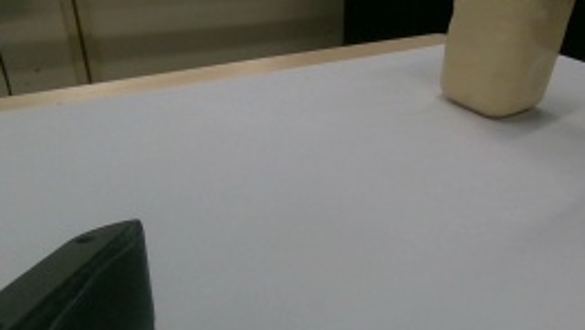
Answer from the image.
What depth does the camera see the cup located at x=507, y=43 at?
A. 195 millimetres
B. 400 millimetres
B
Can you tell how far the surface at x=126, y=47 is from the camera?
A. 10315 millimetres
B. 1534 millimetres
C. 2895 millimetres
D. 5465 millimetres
B
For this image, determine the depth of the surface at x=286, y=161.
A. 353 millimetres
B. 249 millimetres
A
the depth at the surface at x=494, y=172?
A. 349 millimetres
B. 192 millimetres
A
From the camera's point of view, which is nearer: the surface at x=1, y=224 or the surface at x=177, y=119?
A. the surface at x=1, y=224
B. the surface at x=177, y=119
A
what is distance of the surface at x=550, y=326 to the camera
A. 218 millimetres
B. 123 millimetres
A
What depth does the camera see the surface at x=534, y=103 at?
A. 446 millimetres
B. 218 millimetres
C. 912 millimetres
A
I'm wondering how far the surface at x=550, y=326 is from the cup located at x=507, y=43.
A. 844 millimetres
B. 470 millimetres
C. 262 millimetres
C
